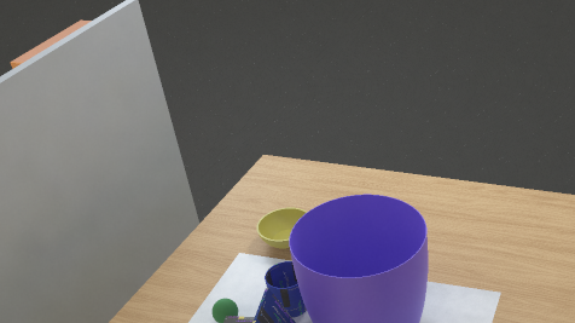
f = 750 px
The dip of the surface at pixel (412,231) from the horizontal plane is 88°.
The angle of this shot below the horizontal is 30°.
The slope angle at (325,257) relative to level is 83°.
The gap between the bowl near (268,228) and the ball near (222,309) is 14.3 centimeters.
